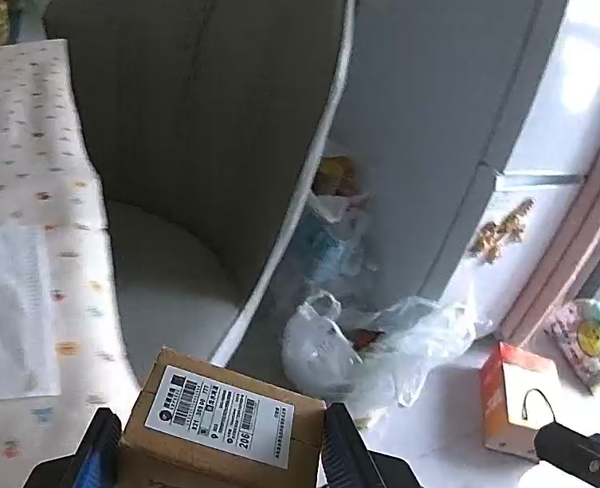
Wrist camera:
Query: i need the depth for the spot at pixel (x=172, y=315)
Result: I'd say 59.6 cm.
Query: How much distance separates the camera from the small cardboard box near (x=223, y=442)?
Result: About 10.1 cm from the camera.
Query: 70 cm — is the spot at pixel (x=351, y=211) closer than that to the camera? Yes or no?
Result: no
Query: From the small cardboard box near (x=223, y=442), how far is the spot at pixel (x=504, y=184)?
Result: 91.0 cm
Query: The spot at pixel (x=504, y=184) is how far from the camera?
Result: It's about 89.3 cm away.
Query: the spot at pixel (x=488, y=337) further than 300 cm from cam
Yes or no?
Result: no
